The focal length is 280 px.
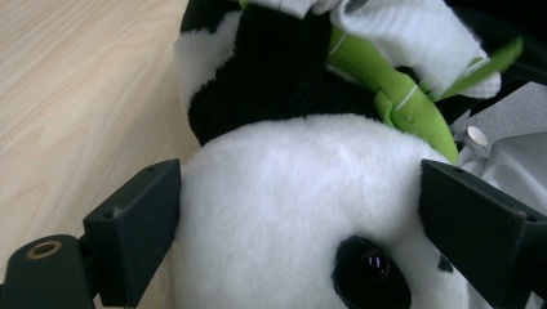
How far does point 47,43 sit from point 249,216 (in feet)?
0.735

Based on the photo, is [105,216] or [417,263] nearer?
[105,216]

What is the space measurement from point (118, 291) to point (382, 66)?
0.113m

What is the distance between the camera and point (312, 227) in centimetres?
8.3

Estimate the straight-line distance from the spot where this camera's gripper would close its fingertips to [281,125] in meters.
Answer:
0.021

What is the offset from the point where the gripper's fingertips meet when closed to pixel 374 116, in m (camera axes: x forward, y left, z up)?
(0.003, -0.033, 0.023)

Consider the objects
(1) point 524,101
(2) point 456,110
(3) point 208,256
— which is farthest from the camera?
(1) point 524,101

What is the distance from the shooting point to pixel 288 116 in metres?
0.122

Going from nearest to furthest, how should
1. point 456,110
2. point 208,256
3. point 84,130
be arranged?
1. point 208,256
2. point 84,130
3. point 456,110

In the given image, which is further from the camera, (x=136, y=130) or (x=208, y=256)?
(x=136, y=130)

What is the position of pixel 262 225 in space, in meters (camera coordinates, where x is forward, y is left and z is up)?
(0.083, 0.003, -0.021)

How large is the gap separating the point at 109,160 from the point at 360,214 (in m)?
0.158

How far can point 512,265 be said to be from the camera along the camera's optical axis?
6.0 centimetres

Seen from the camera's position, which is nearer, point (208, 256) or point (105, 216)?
point (105, 216)

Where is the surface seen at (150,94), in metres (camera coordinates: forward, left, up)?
(0.208, 0.092, 0.045)

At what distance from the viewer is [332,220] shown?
84 millimetres

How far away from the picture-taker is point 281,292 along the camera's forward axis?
3.10 inches

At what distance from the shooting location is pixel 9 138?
164 mm

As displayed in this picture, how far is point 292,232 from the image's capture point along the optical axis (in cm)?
8.2

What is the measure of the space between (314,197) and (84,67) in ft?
0.676

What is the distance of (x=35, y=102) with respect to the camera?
0.589 ft

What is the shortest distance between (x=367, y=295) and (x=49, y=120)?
20.4cm

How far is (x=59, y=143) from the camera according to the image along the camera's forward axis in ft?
0.560

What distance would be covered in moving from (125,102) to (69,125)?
0.038m

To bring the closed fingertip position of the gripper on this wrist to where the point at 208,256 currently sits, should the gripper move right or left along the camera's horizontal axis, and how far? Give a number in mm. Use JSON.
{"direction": "left", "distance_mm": 29}

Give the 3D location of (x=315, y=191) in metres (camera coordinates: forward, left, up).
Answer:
(0.086, -0.013, -0.011)

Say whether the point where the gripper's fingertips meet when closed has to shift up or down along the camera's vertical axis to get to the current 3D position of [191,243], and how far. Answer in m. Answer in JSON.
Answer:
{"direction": "down", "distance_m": 0.020}
